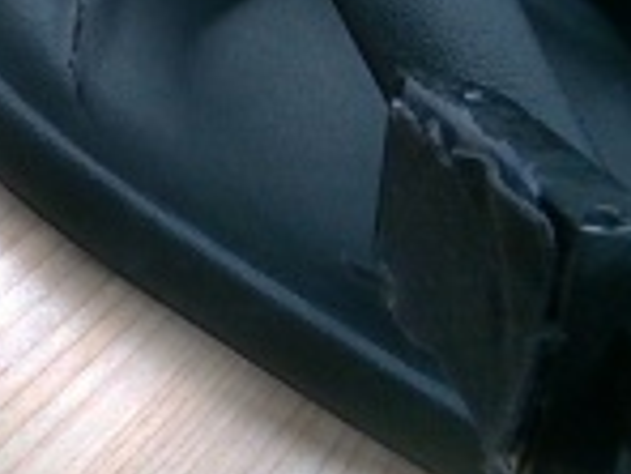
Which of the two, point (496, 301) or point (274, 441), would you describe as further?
point (274, 441)

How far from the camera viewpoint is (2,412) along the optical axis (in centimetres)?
15.2

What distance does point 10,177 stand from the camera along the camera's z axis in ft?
0.505

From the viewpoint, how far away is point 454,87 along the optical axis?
104 mm

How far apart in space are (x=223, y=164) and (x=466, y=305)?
3.04 inches

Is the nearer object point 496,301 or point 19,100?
point 496,301

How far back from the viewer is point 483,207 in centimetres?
9.1

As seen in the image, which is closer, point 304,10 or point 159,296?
point 159,296

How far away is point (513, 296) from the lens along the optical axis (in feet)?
0.288

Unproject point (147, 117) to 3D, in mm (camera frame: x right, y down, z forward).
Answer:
(-29, -21, 161)

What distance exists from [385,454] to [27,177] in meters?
0.085

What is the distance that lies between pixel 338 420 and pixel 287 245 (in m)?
0.039

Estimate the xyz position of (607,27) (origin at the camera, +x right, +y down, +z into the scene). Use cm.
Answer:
(6.2, -4.6, 21.9)

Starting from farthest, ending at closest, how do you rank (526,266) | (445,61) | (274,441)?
(274,441) → (445,61) → (526,266)

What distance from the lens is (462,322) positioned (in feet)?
0.320

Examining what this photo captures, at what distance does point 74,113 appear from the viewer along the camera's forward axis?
0.500 feet

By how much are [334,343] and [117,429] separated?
40 millimetres

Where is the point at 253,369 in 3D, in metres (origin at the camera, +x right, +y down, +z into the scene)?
(-0.012, 0.024, 0.177)

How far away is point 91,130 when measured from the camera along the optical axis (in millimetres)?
153

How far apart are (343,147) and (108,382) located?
0.200ft

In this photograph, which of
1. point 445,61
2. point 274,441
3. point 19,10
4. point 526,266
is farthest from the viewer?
point 274,441

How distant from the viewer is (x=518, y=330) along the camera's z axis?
88 mm
